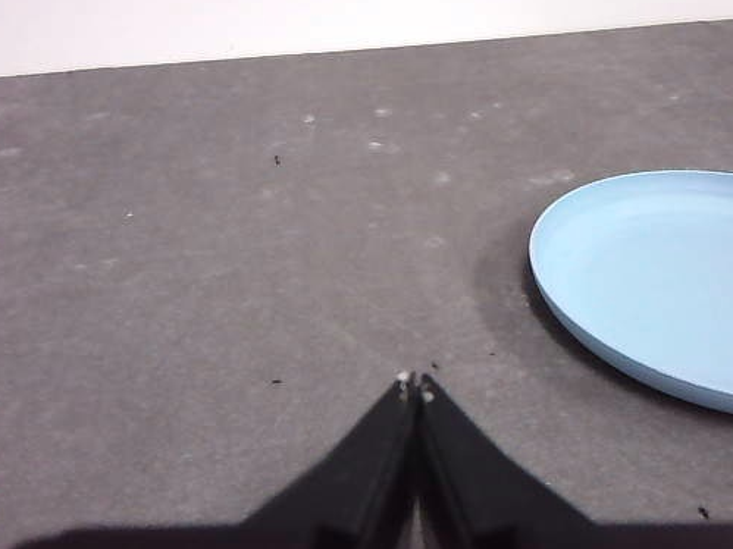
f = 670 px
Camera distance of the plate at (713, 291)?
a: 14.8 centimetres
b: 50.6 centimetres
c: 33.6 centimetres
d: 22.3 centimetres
c
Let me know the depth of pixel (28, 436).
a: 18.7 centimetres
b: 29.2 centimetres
b
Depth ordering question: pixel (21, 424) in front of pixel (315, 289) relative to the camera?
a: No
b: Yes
b
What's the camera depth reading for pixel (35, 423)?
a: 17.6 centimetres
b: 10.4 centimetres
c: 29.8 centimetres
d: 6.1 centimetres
c
